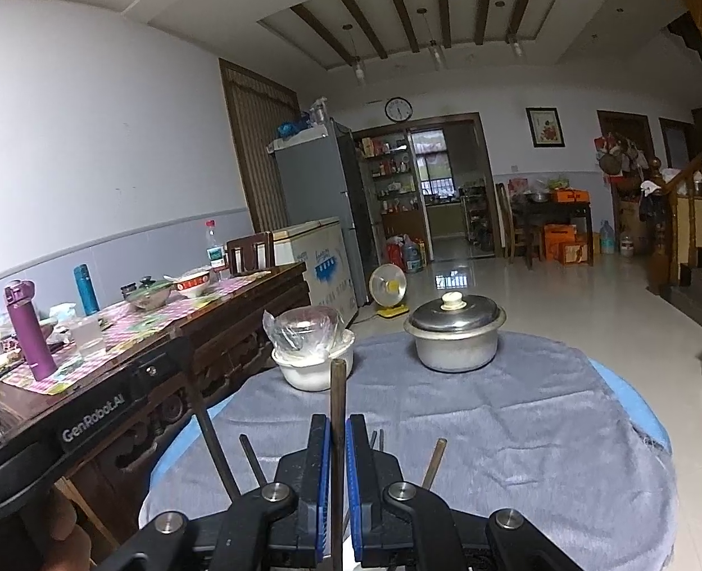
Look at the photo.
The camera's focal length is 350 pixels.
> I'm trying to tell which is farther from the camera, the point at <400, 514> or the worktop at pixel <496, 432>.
worktop at pixel <496, 432>
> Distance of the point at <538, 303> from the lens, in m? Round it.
2.59
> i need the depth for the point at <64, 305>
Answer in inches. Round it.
42
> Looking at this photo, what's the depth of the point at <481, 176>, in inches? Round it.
183
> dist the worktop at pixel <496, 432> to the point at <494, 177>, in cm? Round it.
458
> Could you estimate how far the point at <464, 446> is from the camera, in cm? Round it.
45
